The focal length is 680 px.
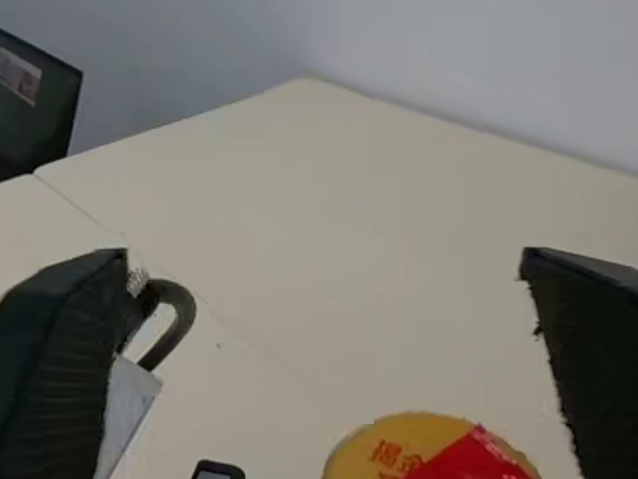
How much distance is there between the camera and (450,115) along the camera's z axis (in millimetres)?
743

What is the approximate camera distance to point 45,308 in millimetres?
71

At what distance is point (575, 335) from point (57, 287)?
2.55 inches

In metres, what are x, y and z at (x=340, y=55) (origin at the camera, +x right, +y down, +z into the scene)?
(0.026, -0.224, 0.818)

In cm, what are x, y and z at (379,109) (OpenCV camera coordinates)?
(6.9, -14.8, 76.9)

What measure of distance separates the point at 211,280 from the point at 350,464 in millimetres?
397

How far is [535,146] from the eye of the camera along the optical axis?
67.9 centimetres

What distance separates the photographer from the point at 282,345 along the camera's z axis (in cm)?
42.6

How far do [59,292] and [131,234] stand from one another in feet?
1.594

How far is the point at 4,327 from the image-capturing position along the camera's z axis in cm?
6.9

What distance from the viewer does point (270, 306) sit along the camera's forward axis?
459 mm

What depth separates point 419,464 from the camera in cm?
9.6

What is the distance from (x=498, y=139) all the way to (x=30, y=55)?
1.970ft

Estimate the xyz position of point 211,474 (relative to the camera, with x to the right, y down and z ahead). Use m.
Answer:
(-0.030, 0.065, 0.187)

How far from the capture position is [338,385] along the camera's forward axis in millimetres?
396

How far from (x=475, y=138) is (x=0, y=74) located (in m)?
0.650

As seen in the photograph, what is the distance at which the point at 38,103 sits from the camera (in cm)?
84.2

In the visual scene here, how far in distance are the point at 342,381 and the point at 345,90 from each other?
49.9 cm
